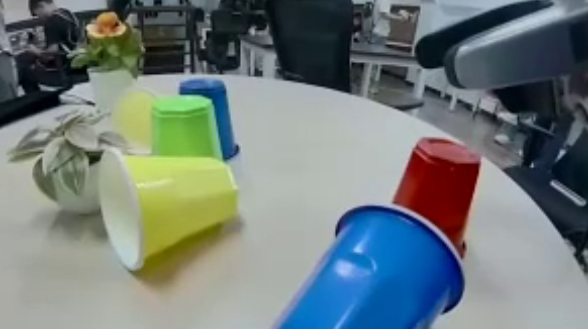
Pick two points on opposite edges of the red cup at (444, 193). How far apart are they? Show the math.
Physical size ≈ 5.0 cm
Edge pixels: (403, 177), (470, 203)
Size in the image = sqrt((470 - 403)^2 + (203 - 177)^2) = 72 px
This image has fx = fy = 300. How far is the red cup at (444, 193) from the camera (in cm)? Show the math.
Distance = focal length * physical size / size in the image = 300 * 5.0 / 72 = 20.8 cm
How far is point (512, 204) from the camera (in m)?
0.314
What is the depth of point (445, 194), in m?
0.193
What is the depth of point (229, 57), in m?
3.242
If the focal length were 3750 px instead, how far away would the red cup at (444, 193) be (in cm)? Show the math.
Distance = focal length * physical size / size in the image = 3750 * 5.0 / 72 = 260.4 cm
